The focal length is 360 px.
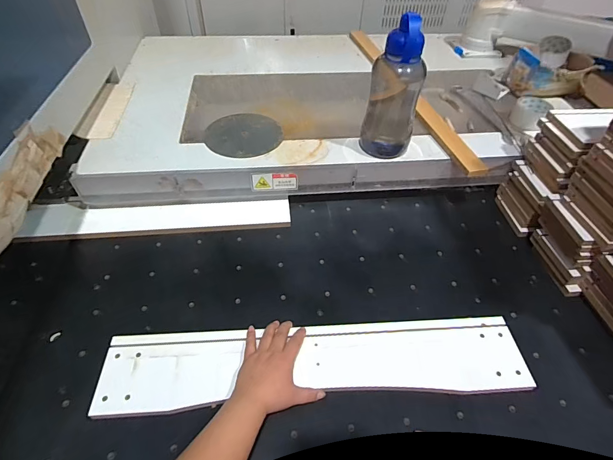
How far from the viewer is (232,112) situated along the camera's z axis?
0.885 meters

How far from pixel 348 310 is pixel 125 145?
23.08 inches

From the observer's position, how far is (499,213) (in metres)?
0.824

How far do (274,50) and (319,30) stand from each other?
4.596 feet

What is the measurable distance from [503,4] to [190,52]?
3.102 ft

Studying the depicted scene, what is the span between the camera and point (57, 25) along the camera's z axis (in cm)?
75.2

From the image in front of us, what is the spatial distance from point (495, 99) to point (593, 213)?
0.484m

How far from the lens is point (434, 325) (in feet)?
2.021

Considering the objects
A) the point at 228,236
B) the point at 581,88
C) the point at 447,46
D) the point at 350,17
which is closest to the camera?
the point at 228,236

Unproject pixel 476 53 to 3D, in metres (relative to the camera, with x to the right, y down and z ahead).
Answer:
(0.548, -0.566, 1.144)

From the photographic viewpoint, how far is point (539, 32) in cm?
105.1

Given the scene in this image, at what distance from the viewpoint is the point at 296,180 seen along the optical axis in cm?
76.4

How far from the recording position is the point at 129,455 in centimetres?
48.5

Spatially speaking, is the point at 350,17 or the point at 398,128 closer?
the point at 398,128

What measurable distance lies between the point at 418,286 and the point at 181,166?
53.2 centimetres

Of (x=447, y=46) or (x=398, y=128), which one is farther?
(x=447, y=46)

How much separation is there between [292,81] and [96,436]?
3.006 feet

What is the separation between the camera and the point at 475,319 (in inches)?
24.61

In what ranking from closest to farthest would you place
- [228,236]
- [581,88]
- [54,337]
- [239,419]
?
[239,419] → [54,337] → [228,236] → [581,88]

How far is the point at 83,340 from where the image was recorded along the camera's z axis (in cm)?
58.9

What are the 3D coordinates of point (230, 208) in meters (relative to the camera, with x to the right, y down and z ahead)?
(-0.196, -0.055, 0.916)

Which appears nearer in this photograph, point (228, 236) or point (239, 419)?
point (239, 419)

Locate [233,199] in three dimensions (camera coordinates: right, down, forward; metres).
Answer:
(-0.166, -0.069, 0.807)
